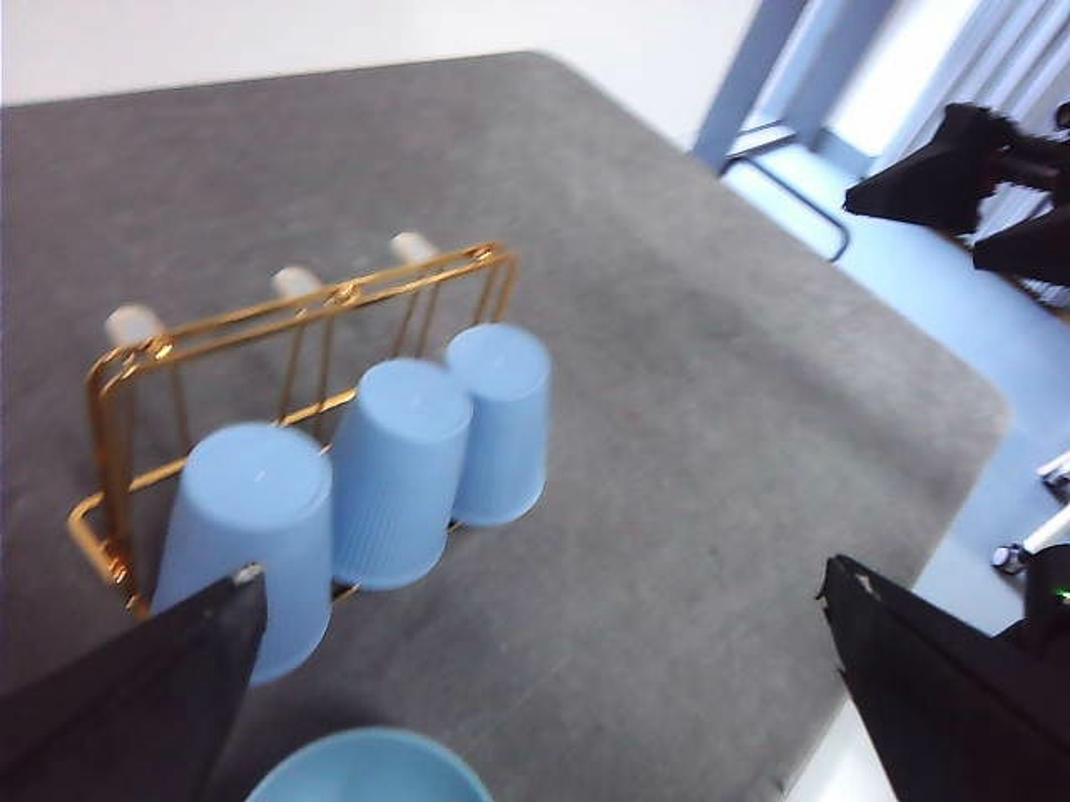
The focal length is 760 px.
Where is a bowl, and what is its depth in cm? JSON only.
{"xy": [368, 769], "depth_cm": 36.1}
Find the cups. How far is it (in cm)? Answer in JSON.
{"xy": [400, 468], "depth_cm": 36.2}
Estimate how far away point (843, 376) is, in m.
0.80
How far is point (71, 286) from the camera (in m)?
0.54
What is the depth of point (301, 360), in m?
0.57
